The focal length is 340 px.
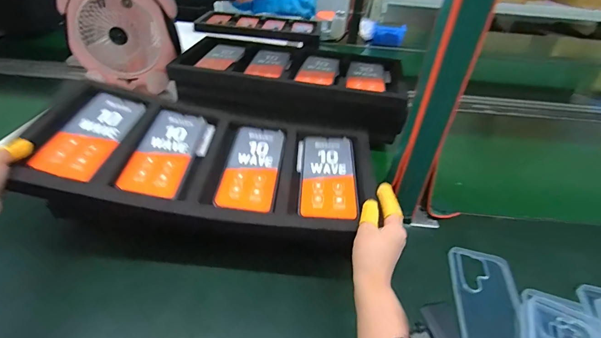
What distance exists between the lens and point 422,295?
1.545 feet

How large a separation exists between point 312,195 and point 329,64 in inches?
16.39

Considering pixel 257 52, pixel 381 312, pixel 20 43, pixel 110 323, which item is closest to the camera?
pixel 381 312

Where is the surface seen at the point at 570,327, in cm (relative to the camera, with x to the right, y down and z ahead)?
(33.5, 19.6, 44.1)

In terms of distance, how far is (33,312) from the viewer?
0.479 m

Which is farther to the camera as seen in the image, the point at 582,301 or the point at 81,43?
the point at 81,43

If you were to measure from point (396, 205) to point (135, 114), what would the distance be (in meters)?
0.418

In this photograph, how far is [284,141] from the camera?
54.6 cm

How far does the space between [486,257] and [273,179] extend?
0.341 metres

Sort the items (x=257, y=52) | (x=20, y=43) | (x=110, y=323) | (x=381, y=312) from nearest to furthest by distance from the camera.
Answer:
(x=381, y=312)
(x=110, y=323)
(x=257, y=52)
(x=20, y=43)

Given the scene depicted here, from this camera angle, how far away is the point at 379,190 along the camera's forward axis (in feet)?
1.472

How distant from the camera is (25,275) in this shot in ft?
1.608

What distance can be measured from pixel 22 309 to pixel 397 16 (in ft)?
7.174

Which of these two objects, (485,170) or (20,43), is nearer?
(485,170)

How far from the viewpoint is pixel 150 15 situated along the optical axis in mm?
757

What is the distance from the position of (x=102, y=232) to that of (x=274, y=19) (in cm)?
111.3

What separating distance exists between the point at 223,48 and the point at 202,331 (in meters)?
0.616

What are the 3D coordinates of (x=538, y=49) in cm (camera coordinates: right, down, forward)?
(136.6, -69.0, 195.5)

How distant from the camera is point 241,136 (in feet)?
1.778

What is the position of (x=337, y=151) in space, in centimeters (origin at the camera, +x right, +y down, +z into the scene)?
(5.7, -2.8, 53.4)

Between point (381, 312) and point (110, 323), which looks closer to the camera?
point (381, 312)

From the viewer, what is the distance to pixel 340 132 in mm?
569

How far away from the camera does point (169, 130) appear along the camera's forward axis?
51.3 cm
